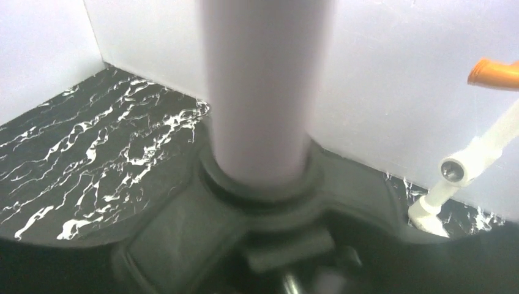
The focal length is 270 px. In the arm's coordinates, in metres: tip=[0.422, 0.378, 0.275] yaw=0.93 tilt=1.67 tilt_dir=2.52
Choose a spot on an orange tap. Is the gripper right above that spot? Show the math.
Orange tap: at (494, 75)
Spot straight below the gripper: below the image
Offset right in the image ≈ 0.181 m
Offset up in the image ≈ 0.090 m
Image right, in the arm's axes = (cos(yaw), sin(yaw)) = (cos(0.93), sin(0.93)) = (0.598, 0.802)
Image up, in the arm's axes = (-sin(yaw), cos(yaw)) = (-0.802, 0.598)
Move = offset right × image right + offset up × image up = 0.181 × (0.598, 0.802) + 0.090 × (-0.802, 0.598) = (0.036, 0.199) m
New position = tip + move = (0.422, 0.378) + (0.036, 0.199) = (0.458, 0.577) m
Distance to move = √(0.036² + 0.199²) = 0.202 m
Lined up (within 0.02 m)? 0.202 ≥ 0.02, so no
